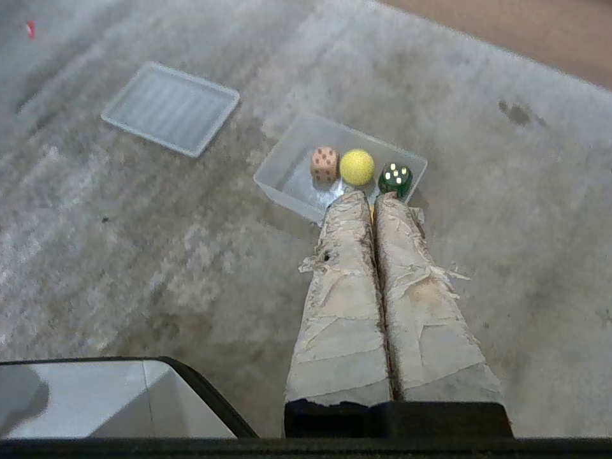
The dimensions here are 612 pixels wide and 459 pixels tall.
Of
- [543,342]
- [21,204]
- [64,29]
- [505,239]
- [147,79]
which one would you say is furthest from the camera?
[64,29]

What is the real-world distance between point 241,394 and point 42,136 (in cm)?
74.1

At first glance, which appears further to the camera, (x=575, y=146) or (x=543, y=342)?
(x=575, y=146)

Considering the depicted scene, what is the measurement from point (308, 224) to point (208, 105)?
1.247 ft

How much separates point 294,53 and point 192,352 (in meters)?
0.69

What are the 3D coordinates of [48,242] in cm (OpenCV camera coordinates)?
(-50.3, 2.6, 83.6)

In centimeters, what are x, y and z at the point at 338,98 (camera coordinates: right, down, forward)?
(7.2, -28.6, 88.8)

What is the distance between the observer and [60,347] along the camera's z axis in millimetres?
744

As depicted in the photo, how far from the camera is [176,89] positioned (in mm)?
961

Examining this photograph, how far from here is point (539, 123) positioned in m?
0.80

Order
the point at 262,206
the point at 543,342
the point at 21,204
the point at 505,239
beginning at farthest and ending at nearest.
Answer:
the point at 21,204 > the point at 262,206 > the point at 505,239 > the point at 543,342

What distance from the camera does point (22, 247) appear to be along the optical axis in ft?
2.76

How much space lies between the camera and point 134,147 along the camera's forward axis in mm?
907

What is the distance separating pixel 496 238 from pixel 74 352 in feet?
2.53

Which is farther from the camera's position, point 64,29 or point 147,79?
point 64,29

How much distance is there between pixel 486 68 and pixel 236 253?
26.39 inches

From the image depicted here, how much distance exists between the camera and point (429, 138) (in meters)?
0.82

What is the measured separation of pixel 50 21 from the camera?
3.718 feet

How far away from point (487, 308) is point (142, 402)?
1.733 ft

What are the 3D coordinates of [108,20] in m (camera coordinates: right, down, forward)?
(-0.517, -0.550, 1.105)

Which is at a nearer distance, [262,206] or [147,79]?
[262,206]

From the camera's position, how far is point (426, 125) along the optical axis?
0.83 metres

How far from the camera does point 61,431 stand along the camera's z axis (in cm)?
43.9
